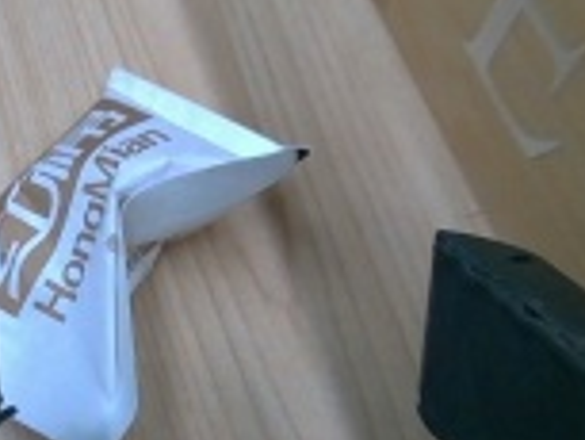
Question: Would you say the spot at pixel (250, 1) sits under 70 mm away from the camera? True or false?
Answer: false

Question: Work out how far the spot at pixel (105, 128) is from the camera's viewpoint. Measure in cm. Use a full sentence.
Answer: The z-distance from the camera to the spot at pixel (105, 128) is 13.7 cm.

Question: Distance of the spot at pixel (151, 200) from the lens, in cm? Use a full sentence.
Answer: The spot at pixel (151, 200) appears at a camera distance of 12.7 cm.

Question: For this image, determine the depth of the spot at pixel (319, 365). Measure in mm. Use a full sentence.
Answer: The distance from the camera to the spot at pixel (319, 365) is 139 mm.

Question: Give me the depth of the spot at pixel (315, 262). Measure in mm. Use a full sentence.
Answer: The camera is separated from the spot at pixel (315, 262) by 147 mm.

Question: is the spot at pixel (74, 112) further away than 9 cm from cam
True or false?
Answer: true

